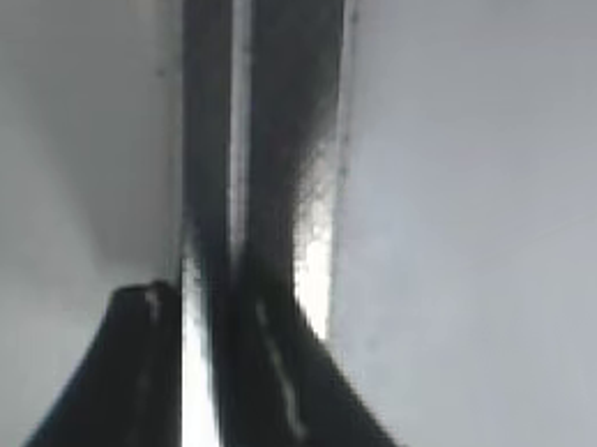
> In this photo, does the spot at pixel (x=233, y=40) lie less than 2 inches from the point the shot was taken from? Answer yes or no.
no
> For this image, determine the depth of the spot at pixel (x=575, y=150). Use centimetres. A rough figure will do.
roughly 12 centimetres
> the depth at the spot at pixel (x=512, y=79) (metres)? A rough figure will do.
roughly 0.11 metres
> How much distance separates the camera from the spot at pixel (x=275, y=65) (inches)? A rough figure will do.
roughly 4 inches
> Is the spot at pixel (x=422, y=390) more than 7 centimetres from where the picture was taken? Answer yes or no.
yes
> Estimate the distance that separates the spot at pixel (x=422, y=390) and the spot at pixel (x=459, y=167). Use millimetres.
roughly 28 millimetres
